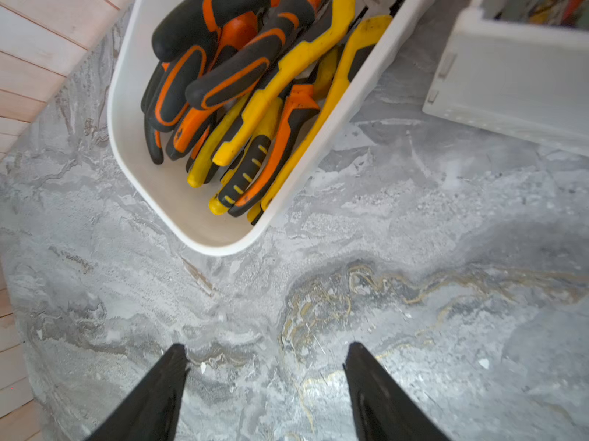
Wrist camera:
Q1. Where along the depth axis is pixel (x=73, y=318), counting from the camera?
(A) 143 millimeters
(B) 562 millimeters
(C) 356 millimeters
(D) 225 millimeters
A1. (C) 356 millimeters

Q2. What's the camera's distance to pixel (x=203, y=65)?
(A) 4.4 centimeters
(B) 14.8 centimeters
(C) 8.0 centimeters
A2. (B) 14.8 centimeters

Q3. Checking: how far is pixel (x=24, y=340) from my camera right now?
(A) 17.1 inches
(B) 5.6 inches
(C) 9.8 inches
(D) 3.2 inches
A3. (A) 17.1 inches

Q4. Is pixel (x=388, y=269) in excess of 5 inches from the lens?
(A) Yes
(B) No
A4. (A) Yes

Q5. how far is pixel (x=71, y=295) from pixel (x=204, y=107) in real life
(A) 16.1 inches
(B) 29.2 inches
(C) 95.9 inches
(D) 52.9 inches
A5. (A) 16.1 inches

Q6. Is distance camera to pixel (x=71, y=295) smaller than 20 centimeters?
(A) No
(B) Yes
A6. (A) No

